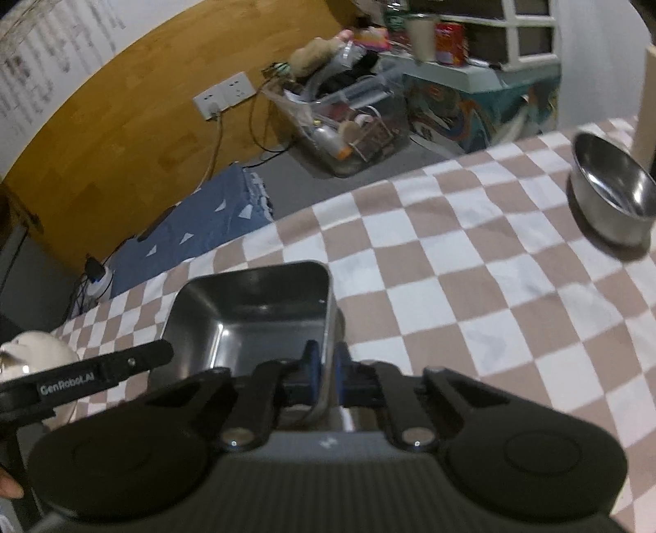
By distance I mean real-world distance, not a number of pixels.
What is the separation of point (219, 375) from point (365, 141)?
2.040 feet

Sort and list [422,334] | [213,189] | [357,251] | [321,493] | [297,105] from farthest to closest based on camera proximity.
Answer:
[213,189] → [297,105] → [357,251] → [422,334] → [321,493]

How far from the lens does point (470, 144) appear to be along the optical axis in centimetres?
50.3

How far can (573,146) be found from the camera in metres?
0.174

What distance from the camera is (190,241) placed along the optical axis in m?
0.643

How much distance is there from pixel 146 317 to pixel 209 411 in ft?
0.913

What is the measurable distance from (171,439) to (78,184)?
1059 millimetres

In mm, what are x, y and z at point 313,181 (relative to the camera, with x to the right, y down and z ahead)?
(-33, -224, 684)

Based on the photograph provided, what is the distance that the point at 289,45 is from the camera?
683 millimetres

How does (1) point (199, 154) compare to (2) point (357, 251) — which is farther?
(1) point (199, 154)

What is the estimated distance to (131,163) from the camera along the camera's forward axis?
2.443ft

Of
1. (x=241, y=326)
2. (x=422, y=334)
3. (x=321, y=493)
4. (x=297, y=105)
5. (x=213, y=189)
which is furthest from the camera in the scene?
(x=213, y=189)

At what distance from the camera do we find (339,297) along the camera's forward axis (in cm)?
22.1

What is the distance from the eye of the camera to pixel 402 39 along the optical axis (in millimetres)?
487

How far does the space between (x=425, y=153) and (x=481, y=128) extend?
0.164 m

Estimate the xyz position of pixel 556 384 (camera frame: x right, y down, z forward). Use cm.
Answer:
(13.2, 6.1, 13.0)

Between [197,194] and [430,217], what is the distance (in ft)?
2.503

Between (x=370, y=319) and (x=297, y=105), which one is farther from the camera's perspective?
(x=297, y=105)

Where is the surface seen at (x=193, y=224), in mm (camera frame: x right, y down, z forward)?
(-330, -131, 691)

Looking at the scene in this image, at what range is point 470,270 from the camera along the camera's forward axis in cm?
19.6

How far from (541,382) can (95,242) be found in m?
1.200

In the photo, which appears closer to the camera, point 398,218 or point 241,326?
point 241,326

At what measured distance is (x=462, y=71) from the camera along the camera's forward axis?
396mm
